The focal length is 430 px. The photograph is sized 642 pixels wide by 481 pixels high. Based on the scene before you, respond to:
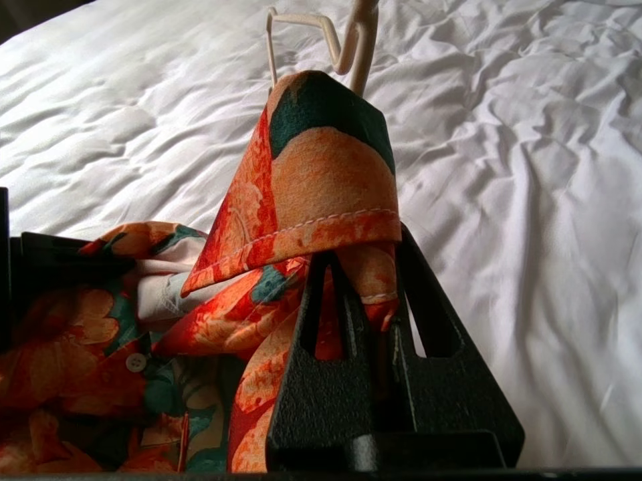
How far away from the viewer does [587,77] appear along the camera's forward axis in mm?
477

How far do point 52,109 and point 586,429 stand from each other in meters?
0.645

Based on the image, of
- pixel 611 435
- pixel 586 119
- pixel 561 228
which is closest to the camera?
pixel 611 435

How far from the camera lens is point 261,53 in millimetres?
589

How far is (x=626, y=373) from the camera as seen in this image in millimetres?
275

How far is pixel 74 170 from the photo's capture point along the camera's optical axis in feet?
1.563

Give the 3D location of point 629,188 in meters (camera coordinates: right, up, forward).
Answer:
(0.267, 0.045, 0.366)

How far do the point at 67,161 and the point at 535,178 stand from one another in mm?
491

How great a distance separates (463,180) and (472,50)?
0.235m

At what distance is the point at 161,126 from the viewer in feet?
1.682

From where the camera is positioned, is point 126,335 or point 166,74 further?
point 166,74

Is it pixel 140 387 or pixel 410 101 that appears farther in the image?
pixel 410 101

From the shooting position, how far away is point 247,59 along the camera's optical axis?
1.901 ft

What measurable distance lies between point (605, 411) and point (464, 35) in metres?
0.482

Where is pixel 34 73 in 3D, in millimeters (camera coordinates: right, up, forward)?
(-394, 229, 598)

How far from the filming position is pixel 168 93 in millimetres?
552

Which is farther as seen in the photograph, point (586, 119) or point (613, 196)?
point (586, 119)

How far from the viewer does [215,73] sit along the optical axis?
22.31 inches

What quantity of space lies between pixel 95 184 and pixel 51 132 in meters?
0.123

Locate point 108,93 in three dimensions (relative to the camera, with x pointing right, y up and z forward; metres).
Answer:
(-0.277, 0.192, 0.565)

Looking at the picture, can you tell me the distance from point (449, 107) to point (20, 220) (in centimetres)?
46.0

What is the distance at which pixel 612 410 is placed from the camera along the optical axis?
0.263 m

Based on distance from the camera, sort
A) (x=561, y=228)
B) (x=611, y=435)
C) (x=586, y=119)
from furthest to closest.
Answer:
(x=586, y=119)
(x=561, y=228)
(x=611, y=435)
